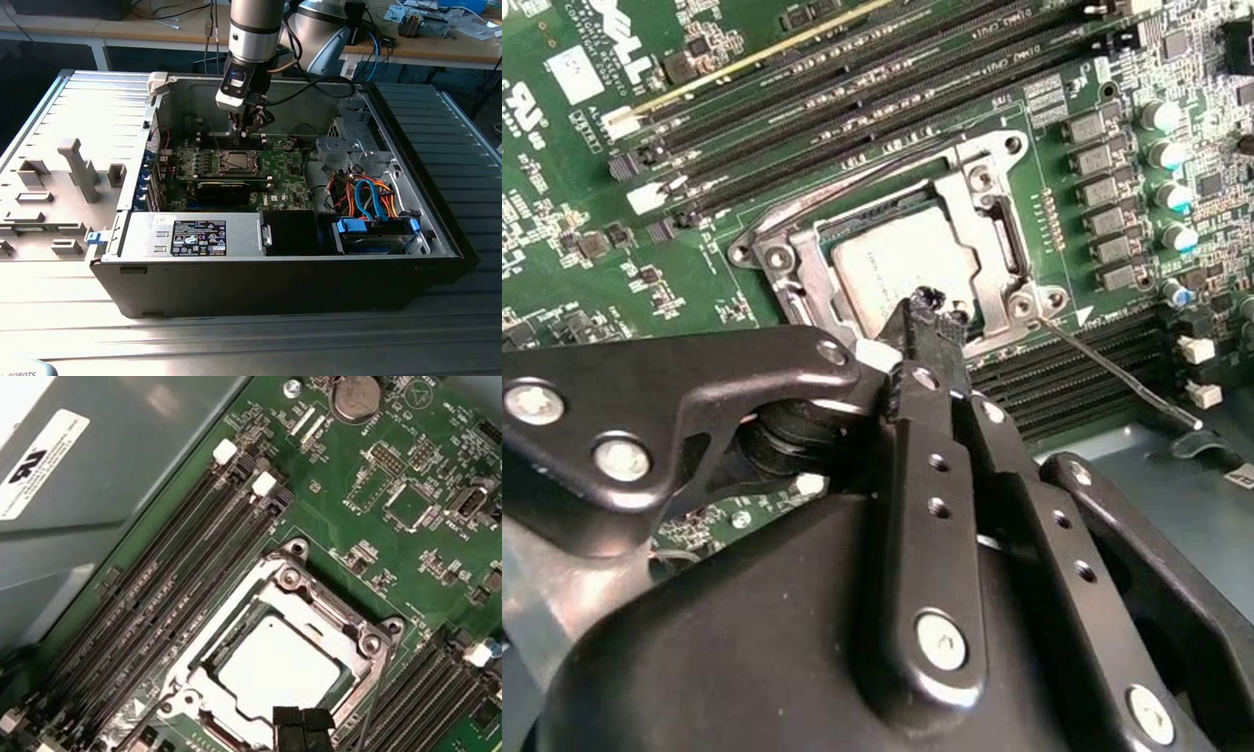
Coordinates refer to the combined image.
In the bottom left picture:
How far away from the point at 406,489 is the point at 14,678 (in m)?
0.197

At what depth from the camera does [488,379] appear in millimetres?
215

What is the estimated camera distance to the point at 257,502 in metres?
0.210

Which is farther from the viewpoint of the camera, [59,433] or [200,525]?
[200,525]

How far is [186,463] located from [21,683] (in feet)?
0.415

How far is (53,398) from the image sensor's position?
9.3 centimetres

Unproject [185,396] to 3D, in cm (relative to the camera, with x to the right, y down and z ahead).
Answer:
(-2.2, -5.6, 16.1)

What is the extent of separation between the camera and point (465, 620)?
216mm

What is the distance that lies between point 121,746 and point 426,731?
138 mm

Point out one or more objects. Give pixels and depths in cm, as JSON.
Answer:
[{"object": "board", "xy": [420, 519], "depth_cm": 21.2}]

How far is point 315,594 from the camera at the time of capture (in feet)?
0.698

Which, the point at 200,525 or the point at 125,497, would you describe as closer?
the point at 125,497

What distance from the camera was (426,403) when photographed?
0.675 ft

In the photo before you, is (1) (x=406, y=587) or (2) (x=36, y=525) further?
(1) (x=406, y=587)

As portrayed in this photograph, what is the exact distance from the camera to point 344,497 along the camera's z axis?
21.2 centimetres

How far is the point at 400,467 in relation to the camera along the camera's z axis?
209mm

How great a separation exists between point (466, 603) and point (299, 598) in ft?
0.248

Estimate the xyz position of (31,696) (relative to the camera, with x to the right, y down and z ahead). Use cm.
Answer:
(-9.9, 6.0, 22.7)
